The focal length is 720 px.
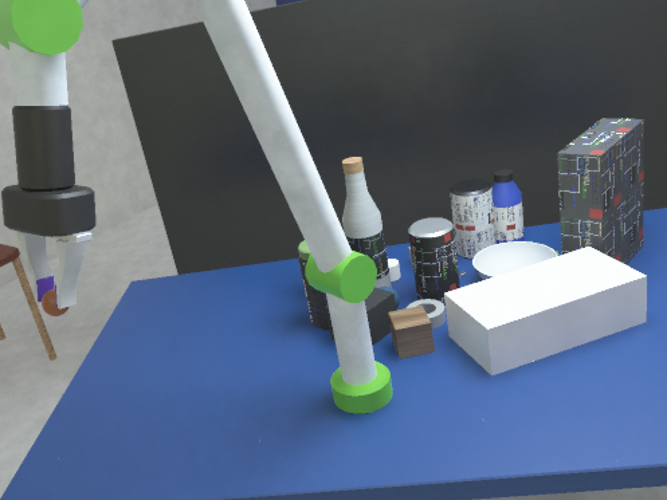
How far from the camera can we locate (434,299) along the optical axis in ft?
3.64

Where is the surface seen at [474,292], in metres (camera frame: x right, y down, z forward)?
(0.189, 0.058, 0.994)

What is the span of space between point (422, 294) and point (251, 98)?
1.673 feet

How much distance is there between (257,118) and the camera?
72.6cm

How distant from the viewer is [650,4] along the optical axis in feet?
4.74

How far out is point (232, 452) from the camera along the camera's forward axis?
876 millimetres

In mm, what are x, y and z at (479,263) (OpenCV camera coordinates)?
(230, 21, 1168)

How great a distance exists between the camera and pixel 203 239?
5.519 feet

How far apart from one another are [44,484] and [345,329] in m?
0.42

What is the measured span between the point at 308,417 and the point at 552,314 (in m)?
0.33

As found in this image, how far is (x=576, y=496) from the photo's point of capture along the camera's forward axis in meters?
1.70

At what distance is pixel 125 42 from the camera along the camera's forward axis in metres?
1.49

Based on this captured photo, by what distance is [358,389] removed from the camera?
0.90 meters

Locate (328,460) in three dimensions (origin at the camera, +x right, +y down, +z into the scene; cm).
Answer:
(-0.7, 24.5, 83.9)

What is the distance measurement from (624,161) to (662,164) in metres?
0.59

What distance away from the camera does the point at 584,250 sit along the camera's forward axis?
1.05 meters

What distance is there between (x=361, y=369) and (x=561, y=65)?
35.46 inches

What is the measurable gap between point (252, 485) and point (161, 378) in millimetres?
295
